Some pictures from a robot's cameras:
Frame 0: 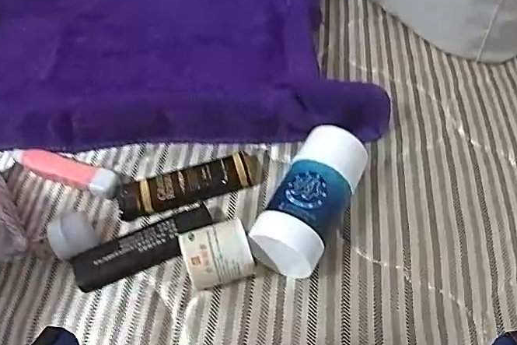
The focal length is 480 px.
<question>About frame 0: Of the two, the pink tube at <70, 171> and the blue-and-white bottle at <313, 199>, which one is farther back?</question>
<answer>The pink tube.</answer>
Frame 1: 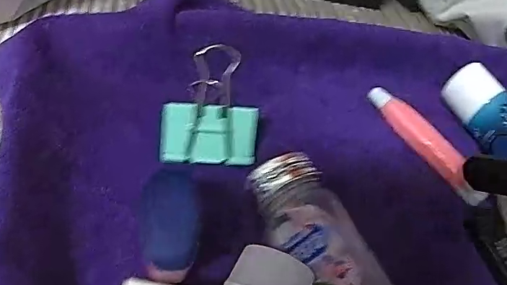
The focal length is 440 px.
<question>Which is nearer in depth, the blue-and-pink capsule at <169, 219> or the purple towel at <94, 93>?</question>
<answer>The blue-and-pink capsule.</answer>
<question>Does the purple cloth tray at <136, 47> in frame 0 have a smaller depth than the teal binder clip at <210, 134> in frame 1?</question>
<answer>No.</answer>
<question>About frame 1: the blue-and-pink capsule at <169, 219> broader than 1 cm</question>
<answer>Yes.</answer>
